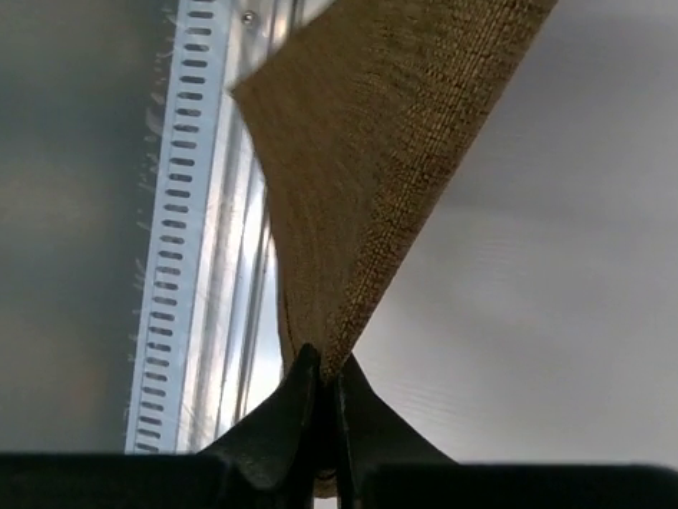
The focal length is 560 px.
1. So how far away from us is the point at (549,59) in this picture? Roughly is fine.
around 0.35 m
2. So how far away from us is the point at (238,426) in this picture? Roughly is fine.
around 0.09 m
3. So how far away from us is the point at (221,159) in this picture? Roughly is fine.
around 0.39 m
